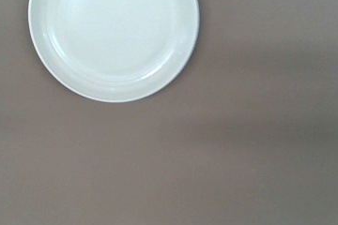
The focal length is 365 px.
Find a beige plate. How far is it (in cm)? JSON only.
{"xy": [114, 14], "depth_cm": 44.5}
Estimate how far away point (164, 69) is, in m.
0.458
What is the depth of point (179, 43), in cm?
44.7
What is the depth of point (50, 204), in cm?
54.8
